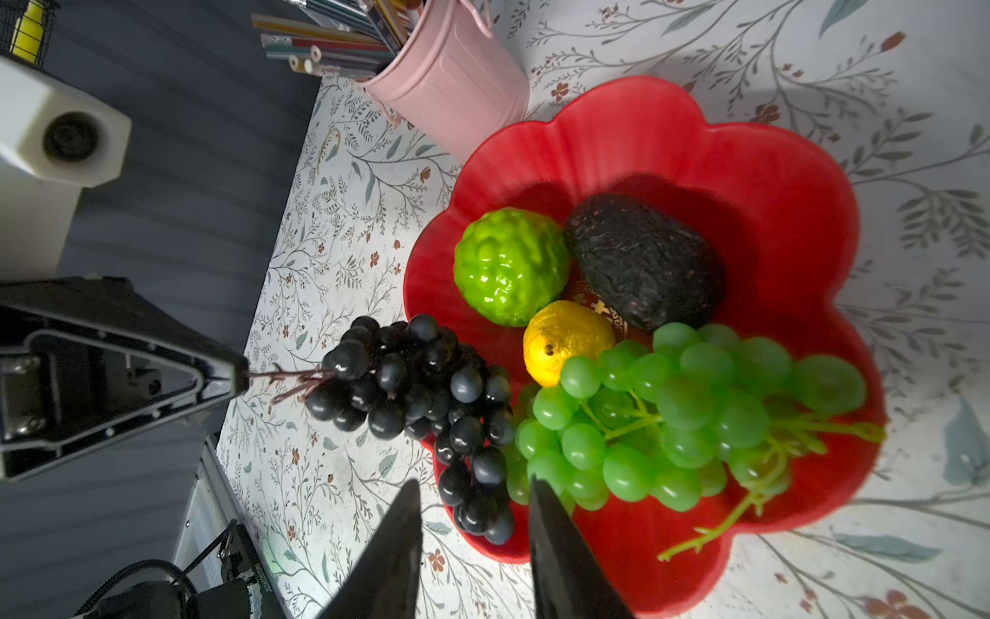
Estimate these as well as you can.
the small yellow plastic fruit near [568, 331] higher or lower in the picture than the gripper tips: Higher.
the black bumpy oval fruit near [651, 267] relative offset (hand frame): Right: 8.1 cm, then up: 3.0 cm, then forward: 8.5 cm.
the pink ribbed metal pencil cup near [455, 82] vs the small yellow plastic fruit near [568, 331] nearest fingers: The small yellow plastic fruit.
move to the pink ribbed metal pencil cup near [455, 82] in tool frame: Left: 1.2 cm, then up: 10.6 cm, then forward: 21.8 cm.
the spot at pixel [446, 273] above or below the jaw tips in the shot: Above.
